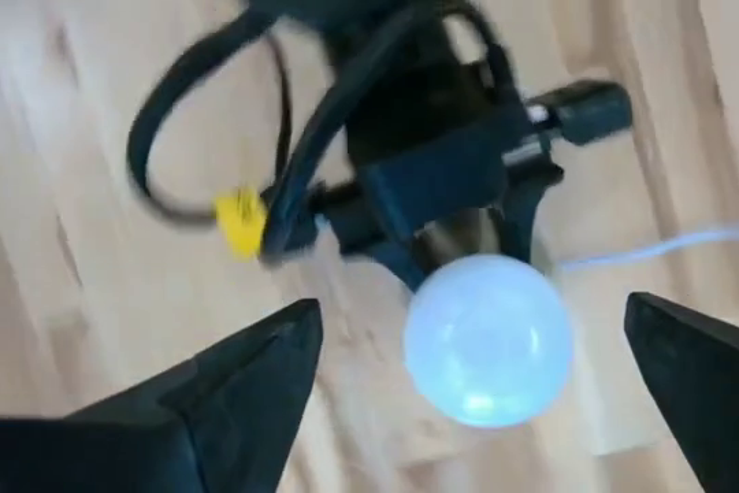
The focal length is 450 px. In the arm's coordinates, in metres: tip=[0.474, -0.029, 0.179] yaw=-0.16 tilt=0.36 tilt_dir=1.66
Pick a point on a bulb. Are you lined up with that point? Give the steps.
Bulb: at (489, 344)
Going straight down, the gripper lands at: (476, 294)
Error right in the image ≈ 0.005 m
Error up in the image ≈ -0.018 m
Image right, in the arm's axes = (cos(yaw), sin(yaw)) = (cos(-0.16), sin(-0.16)) = (0.987, -0.159)
Image up, in the arm's axes = (-sin(yaw), cos(yaw)) = (0.159, 0.987)
Move = error right · image right + error up · image up = 0.005 · (0.987, -0.159) + (-0.018) · (0.159, 0.987) = (0.002, -0.019) m
Target = tip + move = (0.474, -0.029) + (0.002, -0.019) = (0.476, -0.048) m
Distance to move = √(0.002² + (-0.019)²) = 0.019 m
Lined up (within 0.02 m)? 0.019 < 0.02, so yes
